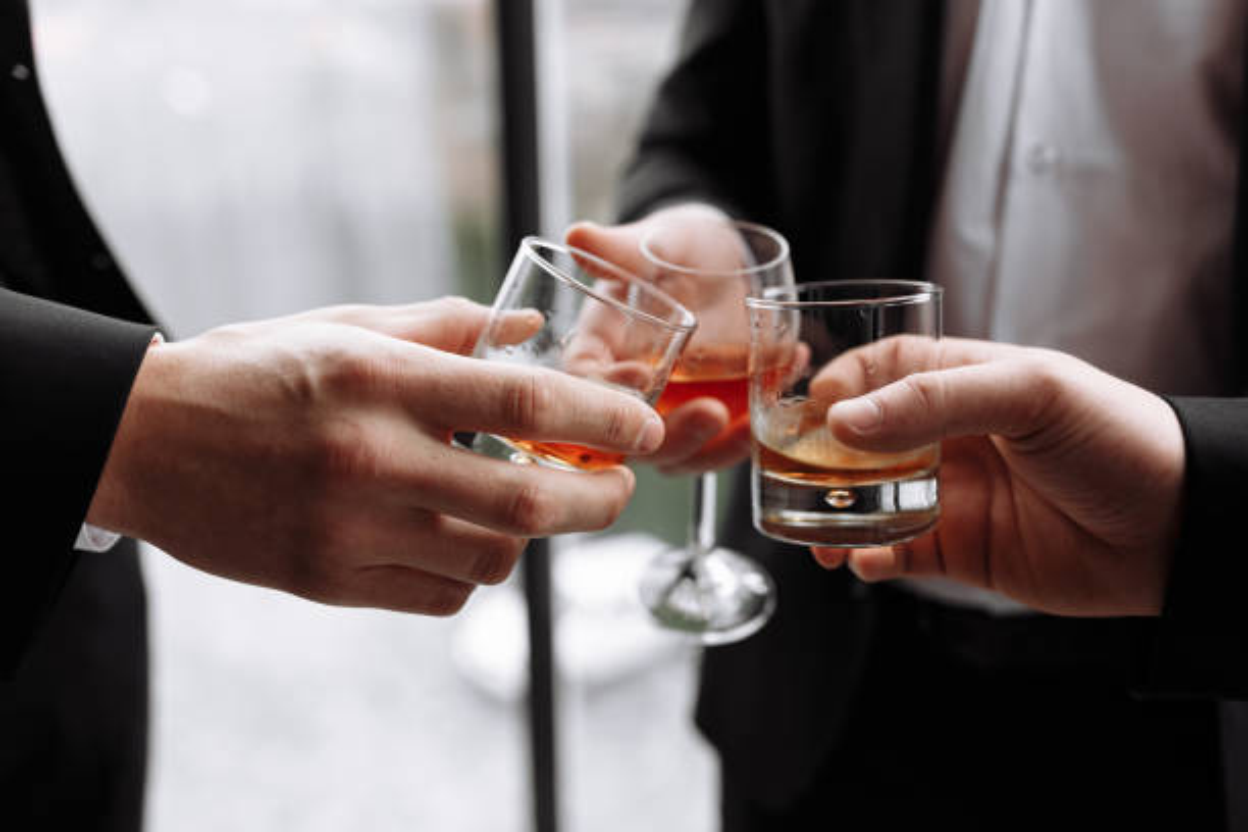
Question: distance from camera to the stemmed glass at 714,374?
A: 558 millimetres
B: 979 millimetres
Answer: A: 558 millimetres

Question: Tell me the distance from the camera to the whiskey glass at 804,398.
A: 125 millimetres
B: 64 millimetres
C: 246 millimetres
D: 484 millimetres
Answer: D: 484 millimetres

Question: The spot at pixel 816,459 — depth?
A: 474 millimetres
B: 3317 millimetres
C: 906 millimetres
D: 1734 millimetres
Answer: A: 474 millimetres

